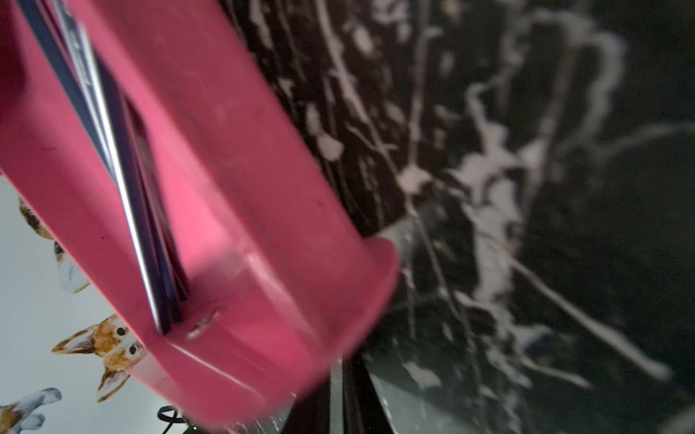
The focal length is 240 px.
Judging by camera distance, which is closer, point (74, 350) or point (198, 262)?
point (198, 262)

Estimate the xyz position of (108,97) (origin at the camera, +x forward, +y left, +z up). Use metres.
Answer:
(0.074, 0.069, 0.035)

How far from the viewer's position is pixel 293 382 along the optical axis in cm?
6.9

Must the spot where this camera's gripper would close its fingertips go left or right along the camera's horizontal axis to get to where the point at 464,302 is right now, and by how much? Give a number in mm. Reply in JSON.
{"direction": "right", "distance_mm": 31}

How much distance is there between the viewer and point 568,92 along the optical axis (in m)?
0.037

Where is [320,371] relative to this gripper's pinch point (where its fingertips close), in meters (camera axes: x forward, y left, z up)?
(-0.032, 0.005, 0.014)

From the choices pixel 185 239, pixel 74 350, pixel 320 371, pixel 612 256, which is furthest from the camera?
pixel 74 350

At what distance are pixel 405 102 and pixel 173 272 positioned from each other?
131 mm

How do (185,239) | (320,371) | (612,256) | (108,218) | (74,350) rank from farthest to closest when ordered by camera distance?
(74,350) > (108,218) > (185,239) > (320,371) > (612,256)

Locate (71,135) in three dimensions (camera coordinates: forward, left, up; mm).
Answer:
(123, 135, 40)

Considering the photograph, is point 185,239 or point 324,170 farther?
point 185,239

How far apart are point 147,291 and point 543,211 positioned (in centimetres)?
15.5

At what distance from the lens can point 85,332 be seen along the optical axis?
0.492 m

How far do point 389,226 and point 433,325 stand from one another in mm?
29

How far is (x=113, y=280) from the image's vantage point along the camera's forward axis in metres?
0.126

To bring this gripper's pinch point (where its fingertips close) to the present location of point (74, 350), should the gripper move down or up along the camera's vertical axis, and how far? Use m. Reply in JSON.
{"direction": "down", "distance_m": 0.191}

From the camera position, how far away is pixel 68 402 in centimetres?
47.2

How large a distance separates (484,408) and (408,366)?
22 mm

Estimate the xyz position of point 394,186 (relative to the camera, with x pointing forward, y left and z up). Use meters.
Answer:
(0.058, -0.014, 0.007)

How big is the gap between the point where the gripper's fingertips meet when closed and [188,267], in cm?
8.3

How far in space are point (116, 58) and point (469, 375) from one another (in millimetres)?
112

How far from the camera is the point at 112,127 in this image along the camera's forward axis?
0.259 feet

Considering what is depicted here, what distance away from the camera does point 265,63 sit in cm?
6.5

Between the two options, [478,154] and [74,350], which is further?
[74,350]

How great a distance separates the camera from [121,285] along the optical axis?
0.417 feet

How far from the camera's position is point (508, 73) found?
0.040 m
